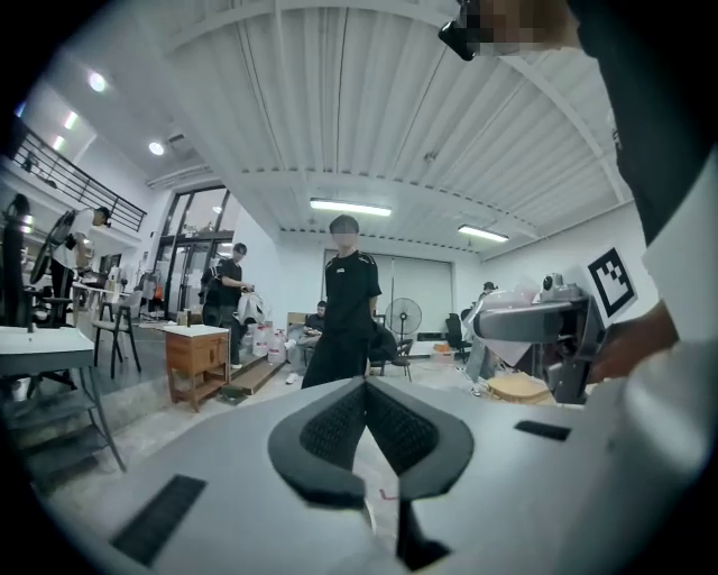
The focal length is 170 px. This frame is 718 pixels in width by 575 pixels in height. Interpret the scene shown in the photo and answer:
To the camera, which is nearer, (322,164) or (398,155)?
(398,155)

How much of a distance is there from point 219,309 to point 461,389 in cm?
388.4

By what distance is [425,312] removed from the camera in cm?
409.4

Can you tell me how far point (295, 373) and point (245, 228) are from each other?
12.085 ft

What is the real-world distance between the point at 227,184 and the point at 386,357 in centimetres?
336.7

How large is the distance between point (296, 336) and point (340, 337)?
2150mm

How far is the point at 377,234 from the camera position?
3.89 m

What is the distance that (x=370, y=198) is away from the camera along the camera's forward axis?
2549 millimetres

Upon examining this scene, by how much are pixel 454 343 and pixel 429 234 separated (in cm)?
265.2

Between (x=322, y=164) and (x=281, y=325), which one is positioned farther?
(x=281, y=325)

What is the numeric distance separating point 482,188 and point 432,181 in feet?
2.58

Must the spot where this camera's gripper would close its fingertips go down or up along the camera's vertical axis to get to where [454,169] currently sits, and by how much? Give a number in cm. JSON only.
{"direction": "up", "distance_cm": 155.1}

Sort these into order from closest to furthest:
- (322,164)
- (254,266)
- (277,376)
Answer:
1. (322,164)
2. (277,376)
3. (254,266)

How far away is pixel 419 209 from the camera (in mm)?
2739

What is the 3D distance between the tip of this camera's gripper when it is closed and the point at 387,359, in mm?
2527

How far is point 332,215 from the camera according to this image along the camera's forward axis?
3.13m

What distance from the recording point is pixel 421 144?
1460mm

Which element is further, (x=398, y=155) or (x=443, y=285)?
(x=443, y=285)

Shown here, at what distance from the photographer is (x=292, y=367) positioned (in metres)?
2.68

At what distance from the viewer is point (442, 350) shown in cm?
357.1

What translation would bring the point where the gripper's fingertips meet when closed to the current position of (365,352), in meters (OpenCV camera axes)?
(0.030, 0.395, 1.025)

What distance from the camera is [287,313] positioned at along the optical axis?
356.6 centimetres

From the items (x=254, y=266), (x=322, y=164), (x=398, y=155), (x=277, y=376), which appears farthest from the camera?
(x=254, y=266)

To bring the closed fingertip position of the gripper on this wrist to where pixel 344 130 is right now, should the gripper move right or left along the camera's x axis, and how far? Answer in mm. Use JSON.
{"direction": "left", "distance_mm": 162}

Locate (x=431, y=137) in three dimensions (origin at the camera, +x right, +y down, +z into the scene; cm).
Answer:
(75.1, -157.8, 134.8)

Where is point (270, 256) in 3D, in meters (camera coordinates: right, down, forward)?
(-2.111, -0.743, 3.724)

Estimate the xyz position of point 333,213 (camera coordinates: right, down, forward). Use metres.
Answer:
(-0.499, -1.423, 3.081)
